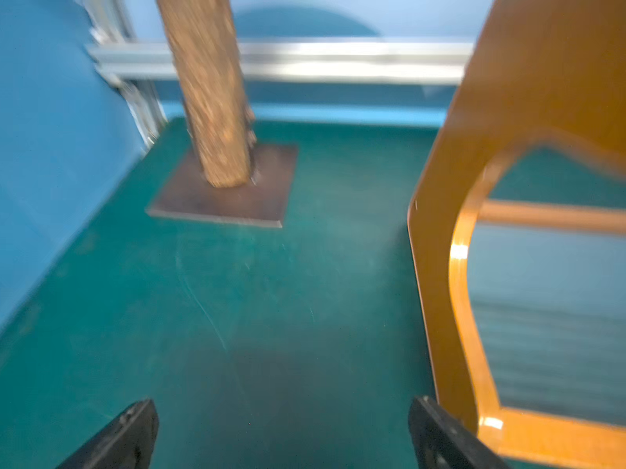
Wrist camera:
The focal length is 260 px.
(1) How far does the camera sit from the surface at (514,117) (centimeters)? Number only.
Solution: 13.0
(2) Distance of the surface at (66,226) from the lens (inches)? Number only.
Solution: 10.5
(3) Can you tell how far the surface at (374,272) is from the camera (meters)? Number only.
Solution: 0.216
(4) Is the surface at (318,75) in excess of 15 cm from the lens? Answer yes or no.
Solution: yes
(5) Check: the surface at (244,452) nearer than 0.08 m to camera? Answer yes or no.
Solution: no
